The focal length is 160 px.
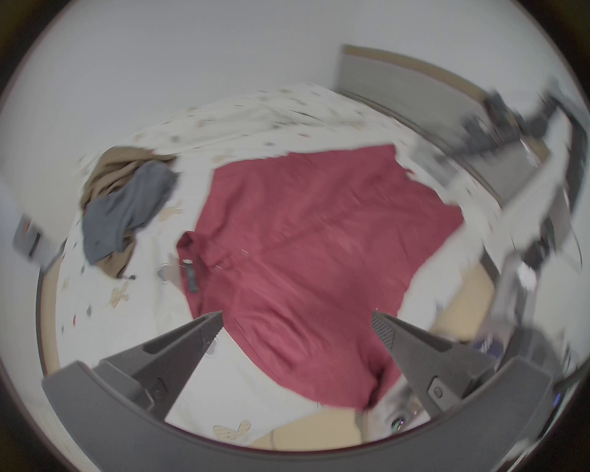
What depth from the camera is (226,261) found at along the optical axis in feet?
0.937

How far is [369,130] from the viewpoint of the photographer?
2.008 ft

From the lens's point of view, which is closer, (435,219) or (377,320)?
(377,320)

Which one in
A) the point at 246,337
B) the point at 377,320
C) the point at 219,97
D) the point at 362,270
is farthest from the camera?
the point at 219,97

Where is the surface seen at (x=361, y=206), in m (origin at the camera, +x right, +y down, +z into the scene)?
(0.155, -0.071, 0.352)

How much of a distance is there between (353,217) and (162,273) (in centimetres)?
43.4

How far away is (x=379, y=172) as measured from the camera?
0.392 metres

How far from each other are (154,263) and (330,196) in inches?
17.08

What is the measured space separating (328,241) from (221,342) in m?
0.267

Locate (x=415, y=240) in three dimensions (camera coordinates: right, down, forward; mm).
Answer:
(267, 9, 302)

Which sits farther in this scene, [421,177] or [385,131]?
[385,131]

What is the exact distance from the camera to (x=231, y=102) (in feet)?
2.287

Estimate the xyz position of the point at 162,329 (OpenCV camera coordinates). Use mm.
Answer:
(-248, 175, 217)

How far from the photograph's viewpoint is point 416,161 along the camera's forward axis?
0.490 m

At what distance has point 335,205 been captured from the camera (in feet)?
1.163

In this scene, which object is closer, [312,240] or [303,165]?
[312,240]

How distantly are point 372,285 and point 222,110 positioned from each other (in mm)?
852

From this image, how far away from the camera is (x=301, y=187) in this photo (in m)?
0.379

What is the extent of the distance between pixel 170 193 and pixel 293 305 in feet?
1.541

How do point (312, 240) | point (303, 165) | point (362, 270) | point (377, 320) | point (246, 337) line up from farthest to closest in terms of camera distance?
point (303, 165), point (312, 240), point (362, 270), point (246, 337), point (377, 320)

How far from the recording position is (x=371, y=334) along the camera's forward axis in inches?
7.81

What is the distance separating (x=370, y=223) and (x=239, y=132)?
0.604m

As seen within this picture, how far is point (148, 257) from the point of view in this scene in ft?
0.948
